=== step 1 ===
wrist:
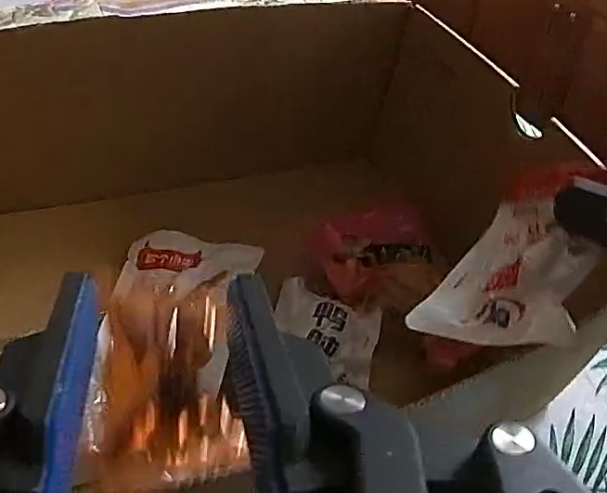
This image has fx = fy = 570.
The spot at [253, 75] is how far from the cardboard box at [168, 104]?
Roughly 0.054 m
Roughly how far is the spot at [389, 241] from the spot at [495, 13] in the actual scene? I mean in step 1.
Roughly 1.448 m
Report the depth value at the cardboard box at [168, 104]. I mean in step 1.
Roughly 0.317 m
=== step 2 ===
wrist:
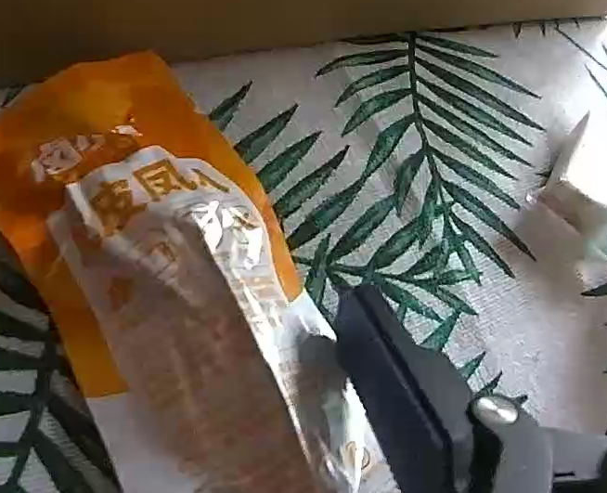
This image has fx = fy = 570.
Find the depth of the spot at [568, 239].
Roughly 0.159 m
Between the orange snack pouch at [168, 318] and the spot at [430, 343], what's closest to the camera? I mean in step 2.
The orange snack pouch at [168, 318]
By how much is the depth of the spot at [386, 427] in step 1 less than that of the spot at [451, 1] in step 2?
0.100 m
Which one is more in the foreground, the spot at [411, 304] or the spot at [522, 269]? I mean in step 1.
The spot at [522, 269]
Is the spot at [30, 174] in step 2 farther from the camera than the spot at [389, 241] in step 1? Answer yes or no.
No
